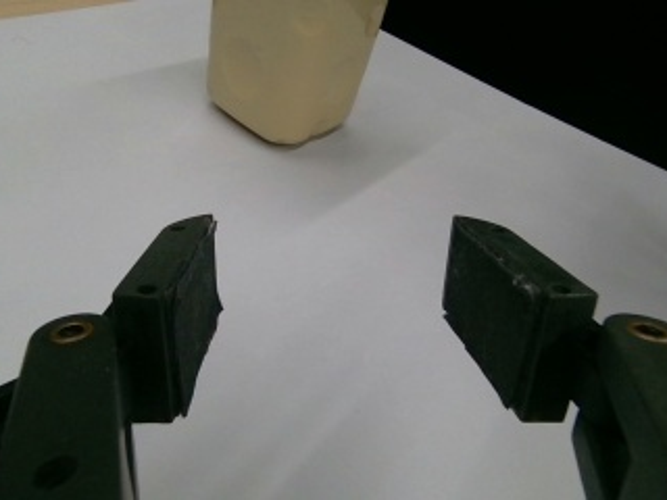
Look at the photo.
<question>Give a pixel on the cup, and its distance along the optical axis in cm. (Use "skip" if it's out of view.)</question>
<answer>x=294, y=63, 25 cm</answer>
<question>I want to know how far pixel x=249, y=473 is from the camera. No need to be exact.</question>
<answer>15 cm</answer>
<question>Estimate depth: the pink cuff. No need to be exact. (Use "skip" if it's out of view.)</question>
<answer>skip</answer>
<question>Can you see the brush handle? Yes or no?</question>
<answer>no</answer>
